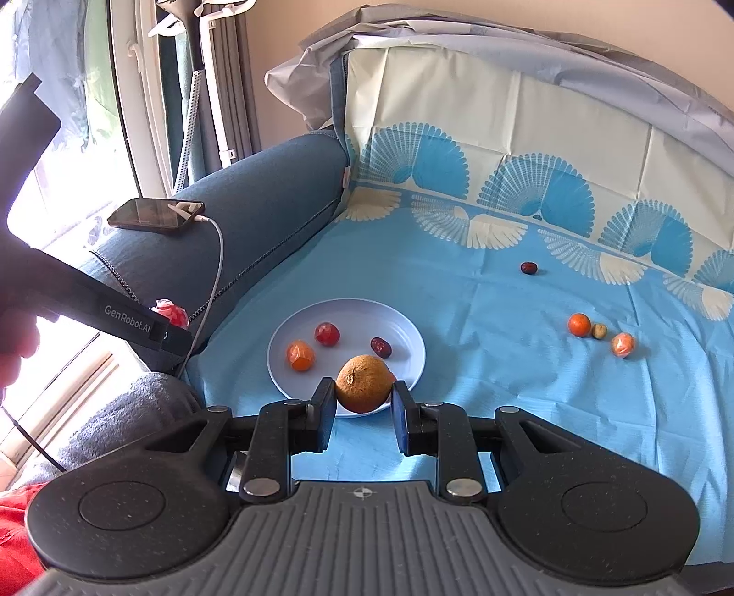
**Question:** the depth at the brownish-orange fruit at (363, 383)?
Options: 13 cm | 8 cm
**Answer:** 13 cm

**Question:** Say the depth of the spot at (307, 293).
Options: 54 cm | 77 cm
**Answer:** 54 cm

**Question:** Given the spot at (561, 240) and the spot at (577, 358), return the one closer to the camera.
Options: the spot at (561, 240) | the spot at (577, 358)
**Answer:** the spot at (577, 358)

